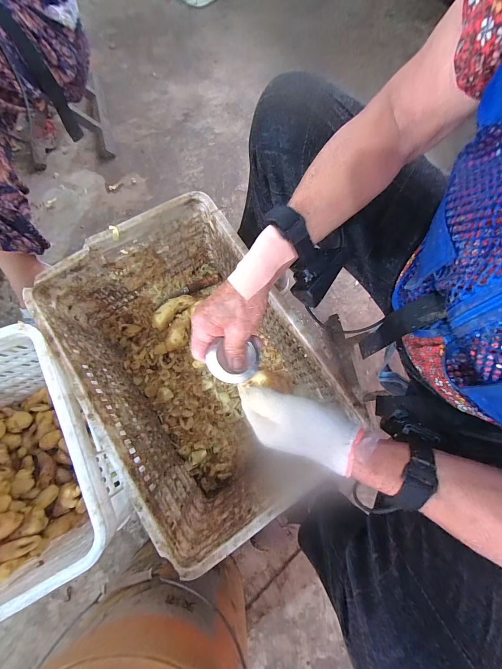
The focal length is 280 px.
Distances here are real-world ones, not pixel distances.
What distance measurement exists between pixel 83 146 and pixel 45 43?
1.224ft

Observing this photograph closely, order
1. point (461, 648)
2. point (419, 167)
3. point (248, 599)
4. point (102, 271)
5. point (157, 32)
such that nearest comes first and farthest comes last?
point (461, 648) → point (419, 167) → point (102, 271) → point (248, 599) → point (157, 32)

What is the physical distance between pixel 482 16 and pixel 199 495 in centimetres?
73.2

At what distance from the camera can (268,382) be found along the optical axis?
0.33 metres

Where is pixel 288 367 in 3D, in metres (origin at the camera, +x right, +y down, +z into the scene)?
(0.087, 0.077, 0.652)

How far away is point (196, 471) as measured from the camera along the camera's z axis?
0.63m

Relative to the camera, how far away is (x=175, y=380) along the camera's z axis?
656mm

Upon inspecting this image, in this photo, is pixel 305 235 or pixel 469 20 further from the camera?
pixel 305 235

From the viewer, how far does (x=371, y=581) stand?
259mm

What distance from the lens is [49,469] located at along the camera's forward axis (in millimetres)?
601

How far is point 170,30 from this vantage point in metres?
1.00

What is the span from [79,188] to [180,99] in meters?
0.45

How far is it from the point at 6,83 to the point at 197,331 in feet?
1.88

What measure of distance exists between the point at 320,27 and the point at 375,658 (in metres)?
1.61

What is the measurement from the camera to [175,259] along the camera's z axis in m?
0.64

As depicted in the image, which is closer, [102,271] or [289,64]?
[102,271]

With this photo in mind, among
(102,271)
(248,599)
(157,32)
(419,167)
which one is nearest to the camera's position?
(419,167)

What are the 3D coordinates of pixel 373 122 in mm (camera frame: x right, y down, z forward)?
(116, -201, 266)

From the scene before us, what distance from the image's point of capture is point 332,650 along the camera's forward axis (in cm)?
59.5

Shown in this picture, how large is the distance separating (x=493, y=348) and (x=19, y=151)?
120.9 cm

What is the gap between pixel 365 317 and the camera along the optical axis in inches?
29.27

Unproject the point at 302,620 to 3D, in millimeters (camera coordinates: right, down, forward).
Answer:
(112, 617, 604)

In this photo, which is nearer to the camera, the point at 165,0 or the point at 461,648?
the point at 461,648
